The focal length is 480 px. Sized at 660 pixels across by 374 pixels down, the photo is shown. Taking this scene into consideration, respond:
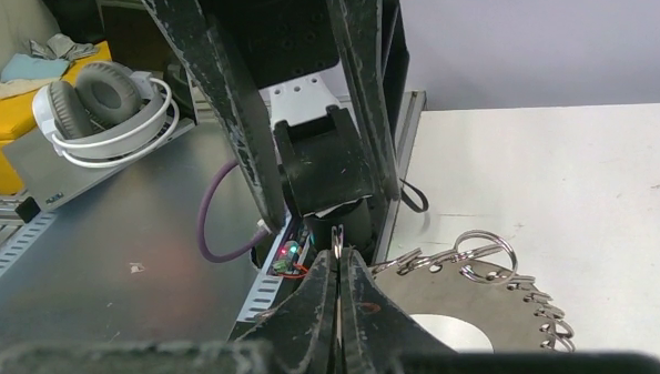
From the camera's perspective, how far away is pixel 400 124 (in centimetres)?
64.3

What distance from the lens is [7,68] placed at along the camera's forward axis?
2.355 meters

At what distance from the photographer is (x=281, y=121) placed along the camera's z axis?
0.419 meters

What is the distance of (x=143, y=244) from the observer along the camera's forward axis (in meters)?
0.566

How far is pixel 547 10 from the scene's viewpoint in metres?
0.583

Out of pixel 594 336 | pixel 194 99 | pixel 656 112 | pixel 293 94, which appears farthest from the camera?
pixel 194 99

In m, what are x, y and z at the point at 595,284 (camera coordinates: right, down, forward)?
(0.222, 0.082, 0.390)

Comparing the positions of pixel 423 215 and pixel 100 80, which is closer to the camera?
pixel 423 215

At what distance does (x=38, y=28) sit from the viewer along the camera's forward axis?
2513 mm

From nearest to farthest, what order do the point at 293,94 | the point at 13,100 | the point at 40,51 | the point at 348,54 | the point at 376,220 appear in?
the point at 348,54 → the point at 293,94 → the point at 376,220 → the point at 13,100 → the point at 40,51

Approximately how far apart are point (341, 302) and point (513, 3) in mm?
595

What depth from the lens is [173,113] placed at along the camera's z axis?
73.4 centimetres

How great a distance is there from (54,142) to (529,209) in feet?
2.032

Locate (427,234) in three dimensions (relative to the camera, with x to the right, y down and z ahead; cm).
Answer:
(9.8, 4.8, 47.6)

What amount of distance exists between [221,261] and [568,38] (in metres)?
0.500

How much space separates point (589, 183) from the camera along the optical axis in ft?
1.581

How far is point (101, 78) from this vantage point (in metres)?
0.750

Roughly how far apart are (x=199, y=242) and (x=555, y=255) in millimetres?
369

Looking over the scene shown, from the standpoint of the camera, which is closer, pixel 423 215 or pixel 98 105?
pixel 423 215

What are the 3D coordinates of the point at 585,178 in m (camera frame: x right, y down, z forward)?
(0.266, -0.009, 0.489)

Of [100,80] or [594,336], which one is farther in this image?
[100,80]

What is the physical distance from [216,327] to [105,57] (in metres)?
2.380

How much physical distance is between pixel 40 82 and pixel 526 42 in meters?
2.316
